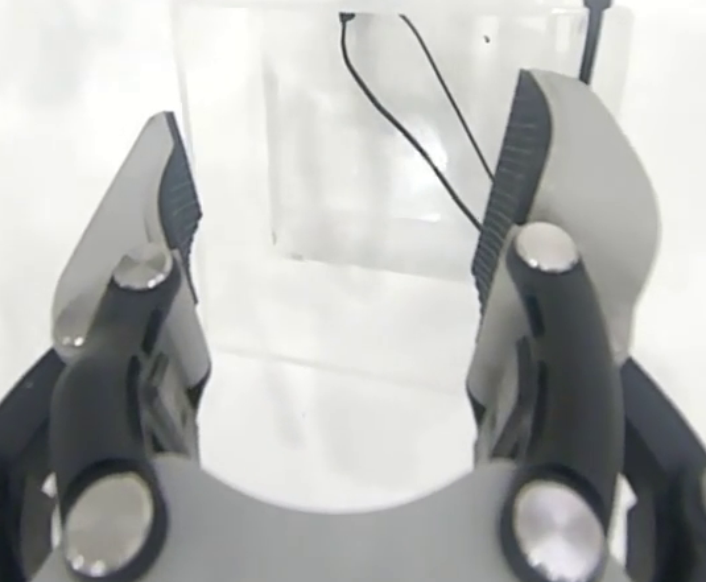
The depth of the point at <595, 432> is 7.3 cm.
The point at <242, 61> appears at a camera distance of 16.0 cm.
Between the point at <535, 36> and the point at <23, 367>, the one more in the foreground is the point at <535, 36>.
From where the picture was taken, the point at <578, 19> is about 13.3 cm away.
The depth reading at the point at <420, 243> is 18.0 cm.
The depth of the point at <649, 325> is 17.6 cm.
